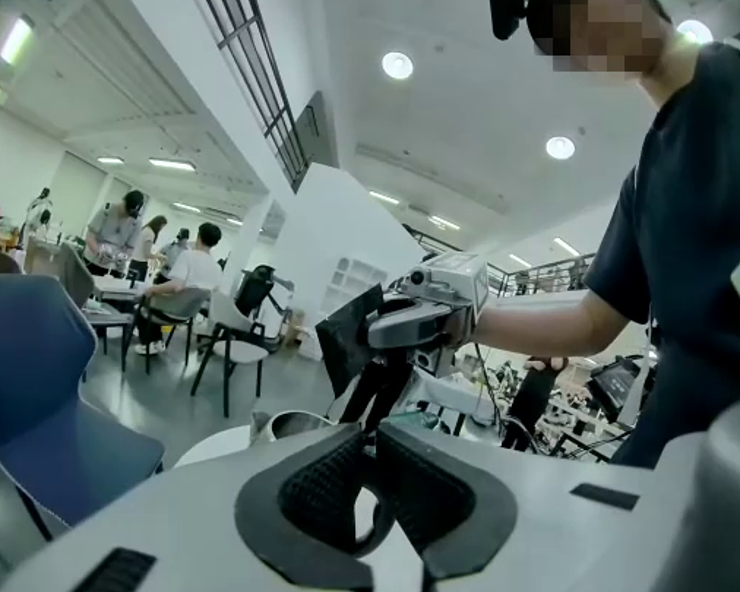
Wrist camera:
i need the depth for point (x=404, y=212)
I need it in m. Number only.
9.22
Compute the depth of point (x=424, y=199) in camera coordinates. I need it in m. Number only.
8.17
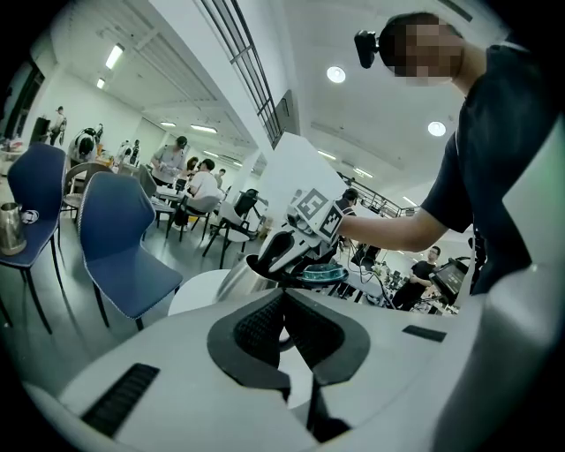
i need the depth for point (x=196, y=246)
I need it in m. Number only.
1.90
Compute the depth of point (x=207, y=109) in camera coordinates. I need it in m. Number only.
2.70
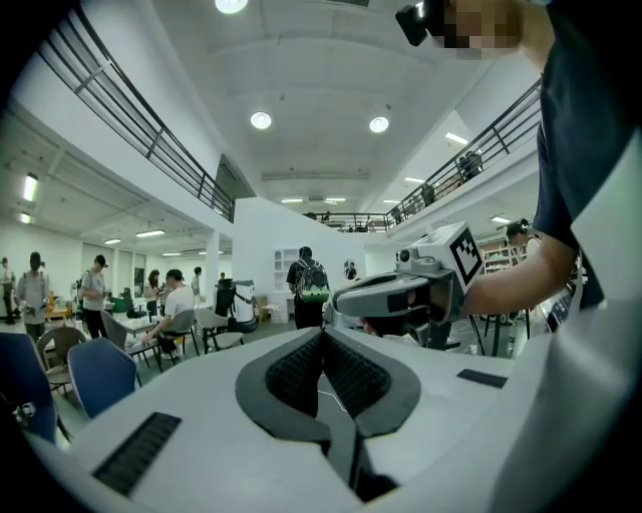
i need the depth for point (x=292, y=224)
I need it in m. Number only.
4.79
Compute the depth of point (x=207, y=207) in camera coordinates. I need it in m. Number only.
3.23
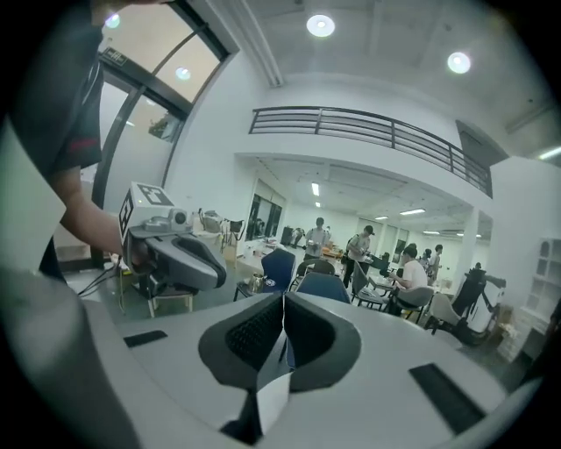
i need the depth for point (x=345, y=217)
I need it in m. Number only.
5.52
Compute the depth of point (x=396, y=228) in camera coordinates. I need it in m. Number only.
5.17
